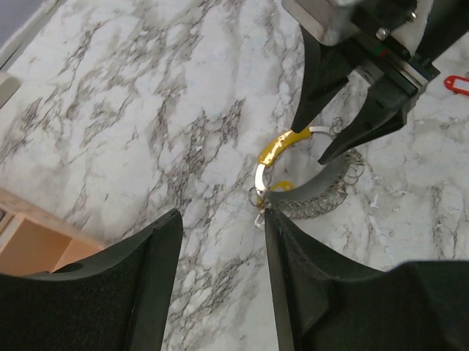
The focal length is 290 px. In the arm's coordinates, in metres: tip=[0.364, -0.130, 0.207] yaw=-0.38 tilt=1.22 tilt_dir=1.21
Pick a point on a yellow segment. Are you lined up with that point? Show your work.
Yellow segment: pixel (282, 146)
Where the gripper would land if it went straight down: (235, 252)
Offset right in the image ~ 0.059 m
Offset up in the image ~ 0.128 m
Image right, in the arm's axes = (cos(yaw), sin(yaw)) = (cos(-0.38), sin(-0.38)) = (0.929, -0.371)
Image up, in the arm's axes = (-sin(yaw), cos(yaw)) = (0.371, 0.929)
Move = offset right * image right + offset up * image up = 0.059 * (0.929, -0.371) + 0.128 * (0.371, 0.929) = (0.102, 0.097) m
Target = tip + move = (0.364, -0.130) + (0.102, 0.097) = (0.466, -0.033) m
Distance to move = sqrt(0.102**2 + 0.097**2) = 0.141 m
Lined up (within 0.02 m)? 0.141 >= 0.02, so no
